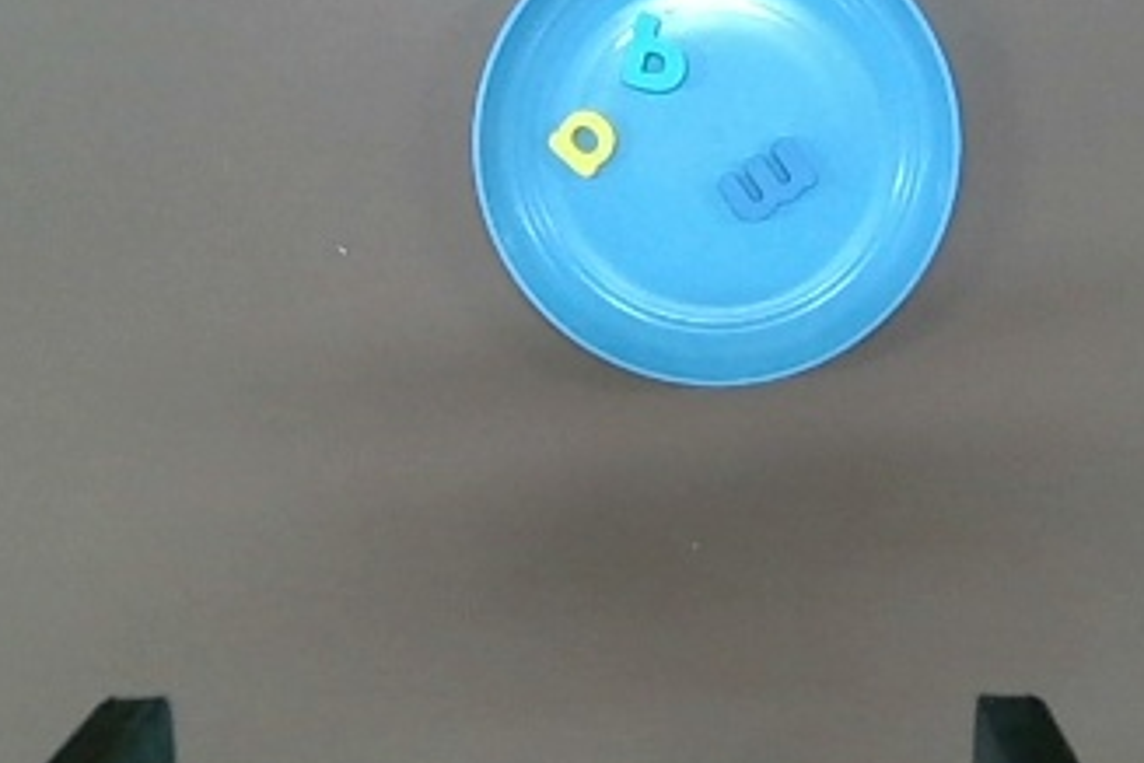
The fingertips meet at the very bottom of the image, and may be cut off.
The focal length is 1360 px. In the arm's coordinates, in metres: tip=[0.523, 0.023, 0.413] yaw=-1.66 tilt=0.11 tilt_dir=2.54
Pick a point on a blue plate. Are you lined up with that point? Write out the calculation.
Blue plate: at (718, 145)
Going straight down, the gripper lands at: (690, 186)
Offset right in the picture ~ 0.012 m
Offset up in the picture ~ 0.017 m
Picture right, in the arm's axes = (cos(yaw), sin(yaw)) = (cos(-1.66), sin(-1.66)) = (-0.089, -0.996)
Picture up, in the arm's axes = (-sin(yaw), cos(yaw)) = (0.996, -0.089)
Move = offset right * picture right + offset up * picture up = 0.012 * (-0.089, -0.996) + 0.017 * (0.996, -0.089) = (0.016, -0.013) m
New position = tip + move = (0.523, 0.023) + (0.016, -0.013) = (0.539, 0.010) m
Distance to move = sqrt(0.016**2 + (-0.013)**2) = 0.021 m
Lined up (within 0.02 m)? 0.021 >= 0.02, so no
